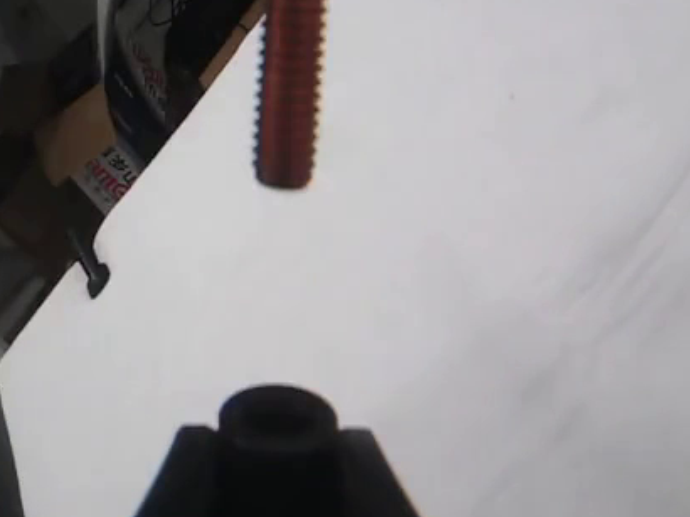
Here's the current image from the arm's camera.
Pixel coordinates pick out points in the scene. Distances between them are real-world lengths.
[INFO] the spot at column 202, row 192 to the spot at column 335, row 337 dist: 17.2 centimetres.
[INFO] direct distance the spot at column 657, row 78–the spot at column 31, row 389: 40.5 centimetres.
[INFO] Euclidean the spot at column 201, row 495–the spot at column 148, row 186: 49.0 centimetres.
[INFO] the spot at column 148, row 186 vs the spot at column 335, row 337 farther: The spot at column 148, row 186.
